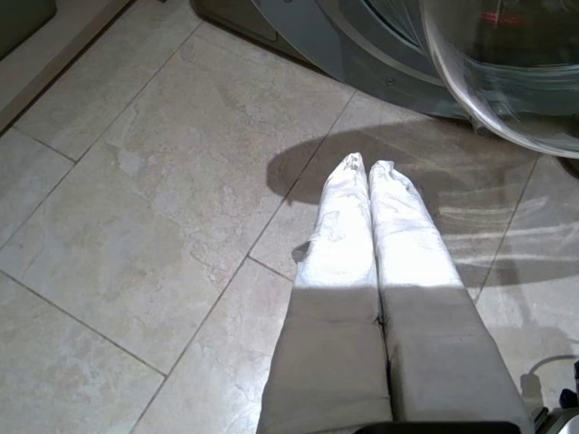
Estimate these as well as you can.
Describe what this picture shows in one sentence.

Two long gripper fingers wrapped in pale material point across a beige tiled floor toward a grey front-loading machine with its round glass door open.

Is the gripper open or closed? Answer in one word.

Closed

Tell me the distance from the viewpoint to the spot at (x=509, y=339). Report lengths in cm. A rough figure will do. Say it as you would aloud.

seventy-three centimetres

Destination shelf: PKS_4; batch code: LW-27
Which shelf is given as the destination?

The destination shelf is PKS_4.

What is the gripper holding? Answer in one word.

Nothing

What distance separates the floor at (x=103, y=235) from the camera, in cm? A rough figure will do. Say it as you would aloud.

eighty-five centimetres

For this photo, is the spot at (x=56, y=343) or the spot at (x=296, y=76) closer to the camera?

the spot at (x=56, y=343)

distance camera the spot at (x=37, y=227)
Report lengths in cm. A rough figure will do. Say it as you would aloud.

eighty-six centimetres

